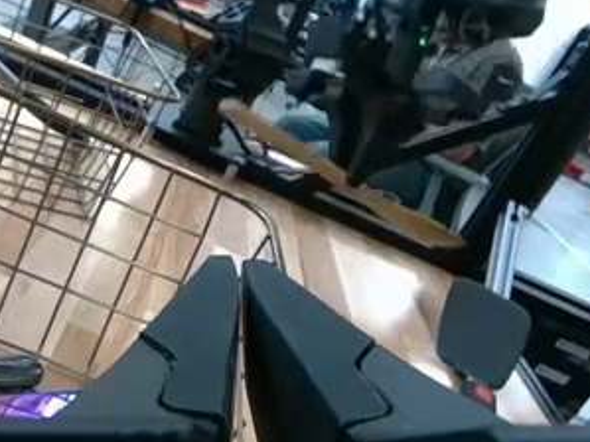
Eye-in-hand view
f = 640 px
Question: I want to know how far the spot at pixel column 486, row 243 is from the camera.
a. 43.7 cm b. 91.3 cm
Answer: b

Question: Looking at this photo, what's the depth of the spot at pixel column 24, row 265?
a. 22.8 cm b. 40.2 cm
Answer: b

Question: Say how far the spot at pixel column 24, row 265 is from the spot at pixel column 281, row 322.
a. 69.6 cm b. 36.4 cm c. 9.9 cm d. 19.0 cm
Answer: b

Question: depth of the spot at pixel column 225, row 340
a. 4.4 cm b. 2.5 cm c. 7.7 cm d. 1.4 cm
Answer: c

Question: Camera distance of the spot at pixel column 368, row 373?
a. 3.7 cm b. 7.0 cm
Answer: b

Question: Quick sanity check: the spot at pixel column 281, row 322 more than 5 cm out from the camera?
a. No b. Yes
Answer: b

